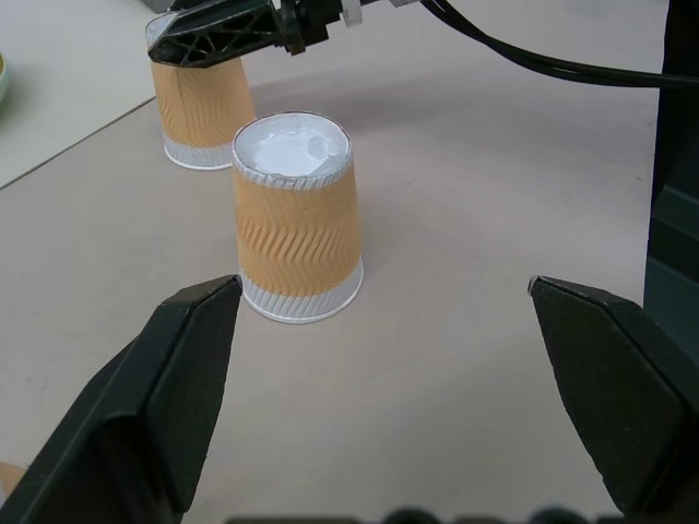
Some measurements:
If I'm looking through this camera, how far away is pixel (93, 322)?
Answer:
22.6 cm.
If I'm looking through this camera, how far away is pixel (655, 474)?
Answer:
6.4 cm.
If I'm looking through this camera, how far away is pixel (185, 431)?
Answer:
6.9 cm.
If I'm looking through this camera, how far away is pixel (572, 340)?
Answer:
8.6 cm.
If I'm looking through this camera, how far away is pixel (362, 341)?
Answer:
22.4 cm.
